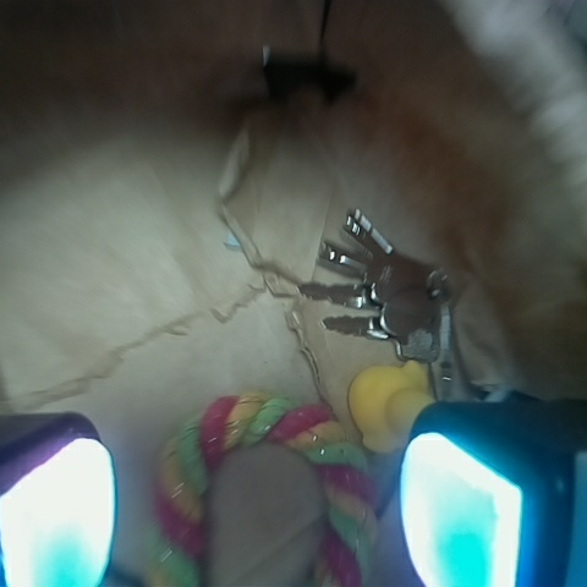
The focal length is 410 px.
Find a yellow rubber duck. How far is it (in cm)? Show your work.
Position in the image: (389, 396)
Opposite edges: (382, 366), (401, 446)
Span in the image = √((401 - 382)² + (446 - 366)²) = 82 px
Real span ≈ 3.0 cm
Depth = focal length · real span / span in the image = 410 · 3.0 / 82 = 15.0 cm
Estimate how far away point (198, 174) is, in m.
0.166
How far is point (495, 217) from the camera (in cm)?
13.7
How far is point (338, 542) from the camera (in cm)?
13.9
